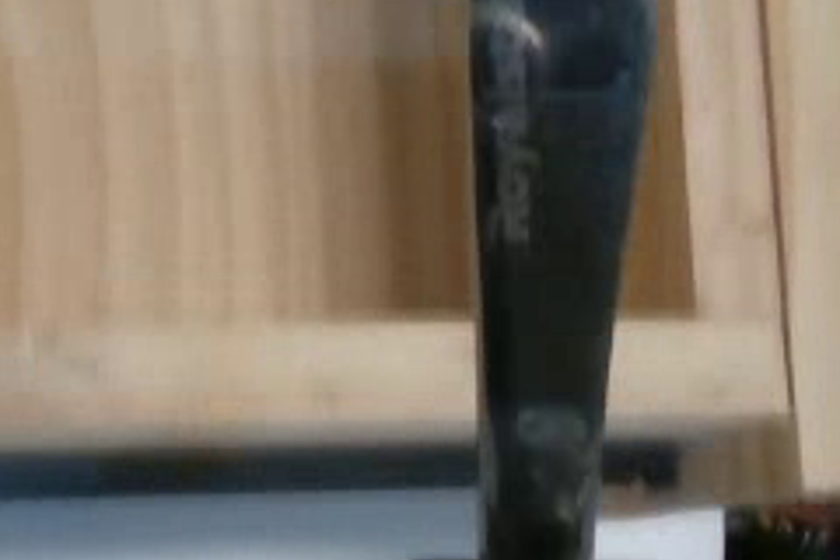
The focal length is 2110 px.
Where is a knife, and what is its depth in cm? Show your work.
Pixel: (568, 92)
Endpoints: (470, 40), (652, 43)
Size in pixels = √((652 − 470)² + (43 − 40)²) = 182 px
Real size ≈ 1.4 cm
Depth = focal length × real size ÷ size in pixels = 2110 × 1.4 ÷ 182 = 16.2 cm
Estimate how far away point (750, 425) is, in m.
0.34
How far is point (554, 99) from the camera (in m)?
0.17
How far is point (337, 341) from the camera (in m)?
0.31
